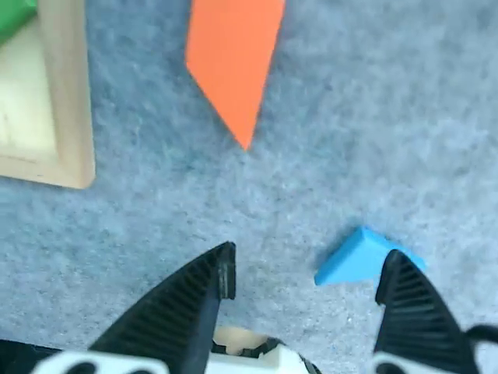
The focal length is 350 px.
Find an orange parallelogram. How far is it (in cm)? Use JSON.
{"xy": [232, 33], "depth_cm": 10.1}
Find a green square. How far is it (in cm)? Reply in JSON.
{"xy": [21, 13], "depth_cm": 10.2}
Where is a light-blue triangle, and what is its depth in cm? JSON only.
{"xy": [359, 259], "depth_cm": 14.9}
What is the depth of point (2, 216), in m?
0.157
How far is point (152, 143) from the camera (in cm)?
13.3
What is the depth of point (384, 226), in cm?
14.7
